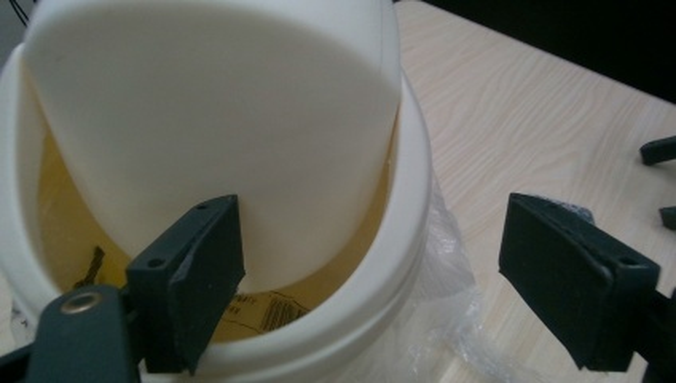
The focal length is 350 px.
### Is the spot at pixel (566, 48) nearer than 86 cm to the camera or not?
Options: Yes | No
Yes

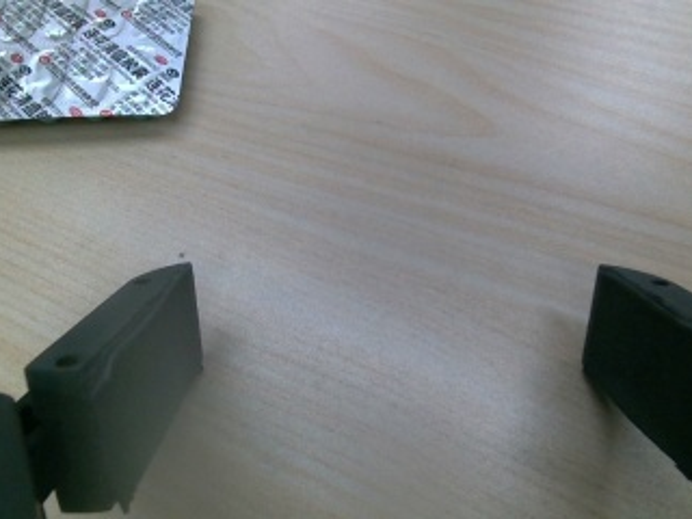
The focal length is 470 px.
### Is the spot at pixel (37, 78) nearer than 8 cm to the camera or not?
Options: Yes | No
No

